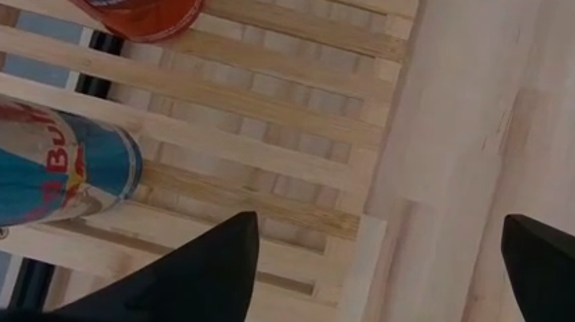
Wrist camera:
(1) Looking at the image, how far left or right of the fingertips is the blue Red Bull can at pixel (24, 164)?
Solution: left by 125 millimetres
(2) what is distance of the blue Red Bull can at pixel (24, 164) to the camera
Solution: 151 millimetres
